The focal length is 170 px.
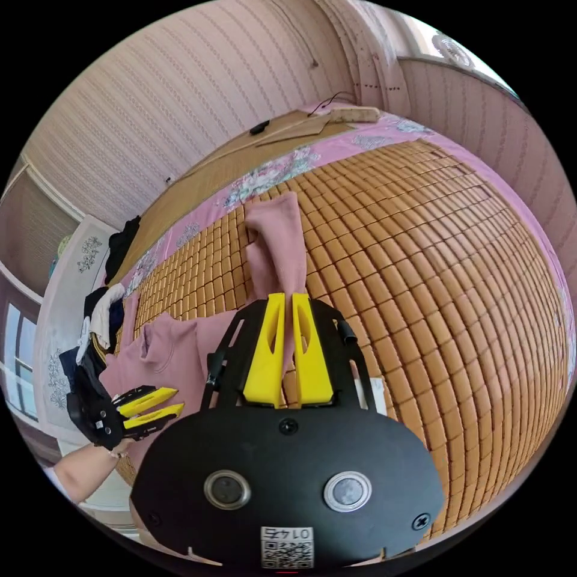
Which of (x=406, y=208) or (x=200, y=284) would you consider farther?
(x=200, y=284)

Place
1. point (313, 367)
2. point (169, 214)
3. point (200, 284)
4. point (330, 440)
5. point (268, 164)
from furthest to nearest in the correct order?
point (169, 214)
point (268, 164)
point (200, 284)
point (313, 367)
point (330, 440)

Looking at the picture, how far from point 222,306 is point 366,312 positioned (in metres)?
0.220

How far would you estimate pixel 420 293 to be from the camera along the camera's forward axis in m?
0.164

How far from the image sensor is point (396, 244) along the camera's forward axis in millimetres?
197

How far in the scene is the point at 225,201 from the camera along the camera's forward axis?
41.9cm

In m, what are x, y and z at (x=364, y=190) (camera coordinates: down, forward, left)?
(-0.187, 0.254, -0.137)

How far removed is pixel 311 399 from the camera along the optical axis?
57 mm

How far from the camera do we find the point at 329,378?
6.3 cm

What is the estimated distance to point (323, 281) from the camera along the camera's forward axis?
21.8 centimetres

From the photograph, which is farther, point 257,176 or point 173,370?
point 257,176

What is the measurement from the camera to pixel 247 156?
534 mm

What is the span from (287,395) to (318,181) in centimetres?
38.4

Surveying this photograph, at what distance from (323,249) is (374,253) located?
73 mm

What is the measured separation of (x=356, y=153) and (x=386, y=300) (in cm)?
38.9

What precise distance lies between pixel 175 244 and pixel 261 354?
0.538 m

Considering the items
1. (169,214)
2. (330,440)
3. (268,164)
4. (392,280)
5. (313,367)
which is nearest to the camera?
(330,440)

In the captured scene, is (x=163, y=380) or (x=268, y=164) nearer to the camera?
(x=163, y=380)

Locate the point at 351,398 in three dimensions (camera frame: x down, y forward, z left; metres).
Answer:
(0.040, 0.055, -0.024)

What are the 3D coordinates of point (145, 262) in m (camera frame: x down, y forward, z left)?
(-0.129, 0.528, 0.586)

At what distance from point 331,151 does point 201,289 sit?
47.6cm

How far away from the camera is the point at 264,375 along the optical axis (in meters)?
0.066

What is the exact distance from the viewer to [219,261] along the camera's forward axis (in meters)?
0.317
